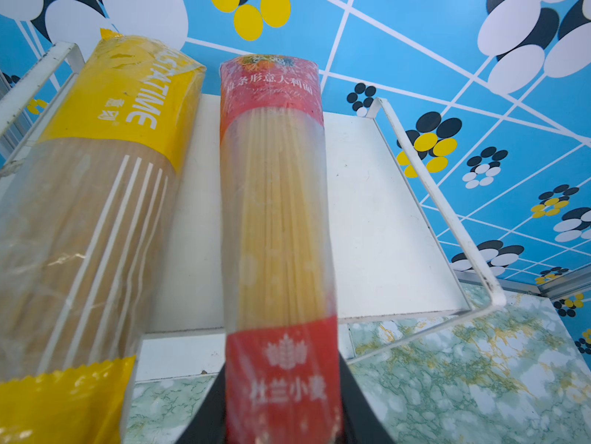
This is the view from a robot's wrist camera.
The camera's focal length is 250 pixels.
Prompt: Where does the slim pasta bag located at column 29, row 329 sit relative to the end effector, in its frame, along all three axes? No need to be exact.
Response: 75 millimetres to the left, 23 millimetres up, 9 millimetres back

